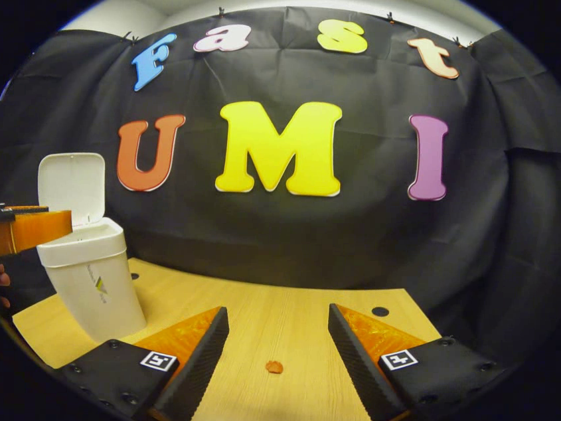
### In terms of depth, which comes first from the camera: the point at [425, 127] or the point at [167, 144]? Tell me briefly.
The nearer one is the point at [425, 127].

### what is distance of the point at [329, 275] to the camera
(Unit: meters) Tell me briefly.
The point at [329, 275] sits about 0.676 meters away.

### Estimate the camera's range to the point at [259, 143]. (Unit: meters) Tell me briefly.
I'd estimate 0.602 meters.

